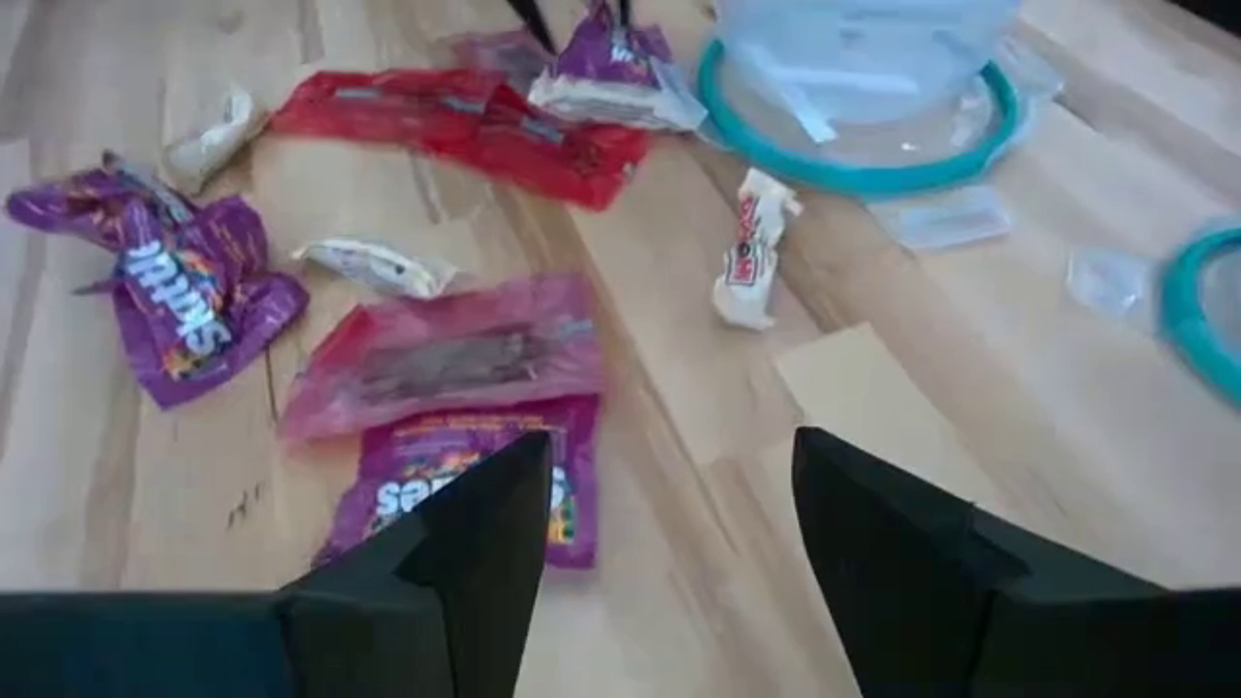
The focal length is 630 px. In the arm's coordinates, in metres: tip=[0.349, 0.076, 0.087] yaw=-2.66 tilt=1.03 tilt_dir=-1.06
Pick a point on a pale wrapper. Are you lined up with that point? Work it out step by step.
Pale wrapper: pixel (743, 287)
Going straight down, the gripper lands at: (669, 611)
Gap right in the picture ≈ 0.033 m
Gap up in the picture ≈ 0.110 m
Picture right, in the arm's axes = (cos(yaw), sin(yaw)) = (cos(-2.66), sin(-2.66)) = (-0.886, -0.463)
Picture up, in the arm's axes = (-sin(yaw), cos(yaw)) = (0.463, -0.886)
Move = gap right × picture right + gap up × picture up = 0.033 × (-0.886, -0.463) + 0.110 × (0.463, -0.886) = (0.022, -0.113) m
Target = tip + move = (0.349, 0.076) + (0.022, -0.113) = (0.371, -0.037) m
Distance to move = √(0.022² + (-0.113)²) = 0.115 m
Lined up (within 0.02 m)? 0.115 ≥ 0.02, so no
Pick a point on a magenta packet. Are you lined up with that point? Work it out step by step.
Magenta packet: pixel (204, 307)
Going straight down, the gripper lands at: (669, 611)
Gap right in the picture ≈ -0.162 m
Gap up in the picture ≈ 0.096 m
Picture right, in the arm's axes = (cos(yaw), sin(yaw)) = (cos(-2.66), sin(-2.66)) = (-0.886, -0.463)
Picture up, in the arm's axes = (-sin(yaw), cos(yaw)) = (0.463, -0.886)
Move = gap right × picture right + gap up × picture up = -0.162 × (-0.886, -0.463) + 0.096 × (0.463, -0.886) = (0.188, -0.010) m
Target = tip + move = (0.349, 0.076) + (0.188, -0.010) = (0.537, 0.066) m
Distance to move = √(0.188² + (-0.010)²) = 0.188 m
Lined up (within 0.02 m)? 0.188 ≥ 0.02, so no
